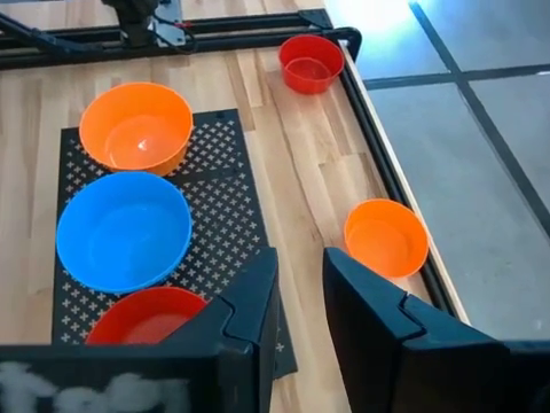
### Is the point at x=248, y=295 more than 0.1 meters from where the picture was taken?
Nope.

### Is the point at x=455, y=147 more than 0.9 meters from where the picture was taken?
Yep.

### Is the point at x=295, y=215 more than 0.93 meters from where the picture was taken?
Nope.

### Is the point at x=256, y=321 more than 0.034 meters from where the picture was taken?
Yep.

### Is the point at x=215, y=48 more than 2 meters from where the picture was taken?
Nope.

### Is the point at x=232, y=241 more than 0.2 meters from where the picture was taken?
Yep.

